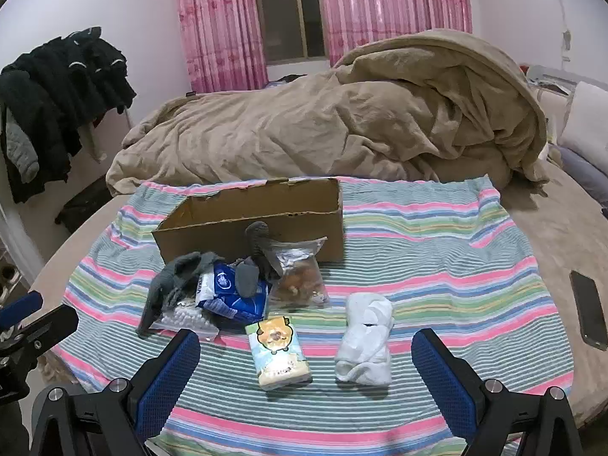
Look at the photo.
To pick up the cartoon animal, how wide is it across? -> 0.044 metres
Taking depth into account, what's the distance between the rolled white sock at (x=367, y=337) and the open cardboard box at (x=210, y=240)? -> 0.214 metres
